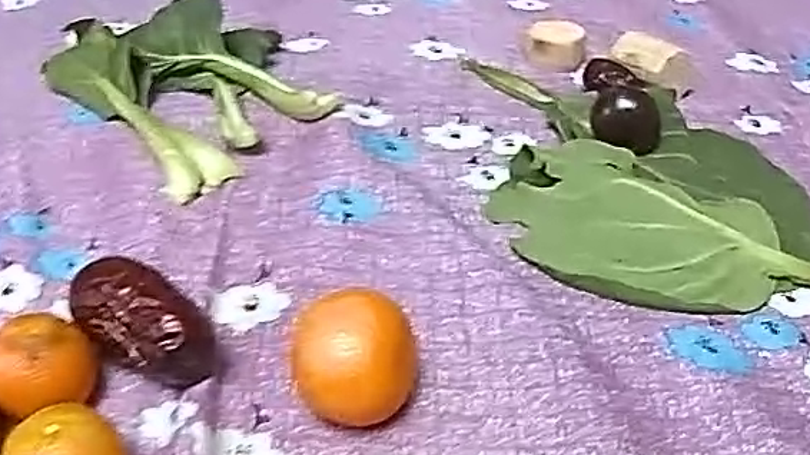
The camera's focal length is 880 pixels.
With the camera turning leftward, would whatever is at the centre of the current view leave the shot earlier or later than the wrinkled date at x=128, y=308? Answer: earlier
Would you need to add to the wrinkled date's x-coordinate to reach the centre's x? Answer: yes
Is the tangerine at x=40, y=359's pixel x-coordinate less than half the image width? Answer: yes
